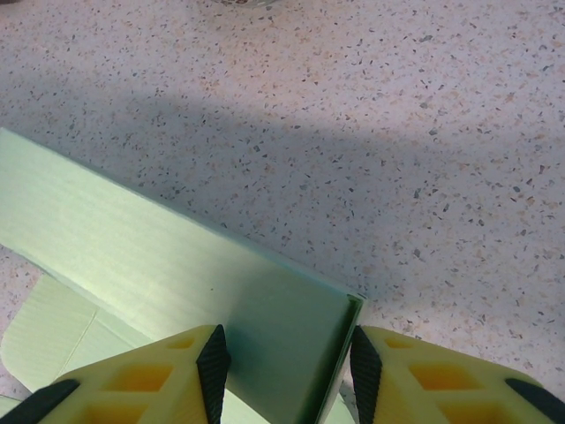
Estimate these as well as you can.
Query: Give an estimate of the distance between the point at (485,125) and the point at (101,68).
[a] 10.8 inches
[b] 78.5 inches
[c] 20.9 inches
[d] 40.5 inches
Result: a
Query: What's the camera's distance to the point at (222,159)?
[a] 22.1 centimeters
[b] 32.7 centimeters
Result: a
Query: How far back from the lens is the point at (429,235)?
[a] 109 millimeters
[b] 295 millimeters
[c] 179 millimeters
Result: c
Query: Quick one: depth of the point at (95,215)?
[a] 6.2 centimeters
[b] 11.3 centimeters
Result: b
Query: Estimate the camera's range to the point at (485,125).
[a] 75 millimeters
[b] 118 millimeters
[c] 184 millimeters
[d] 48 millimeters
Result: c
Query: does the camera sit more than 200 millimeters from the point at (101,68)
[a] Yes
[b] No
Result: a
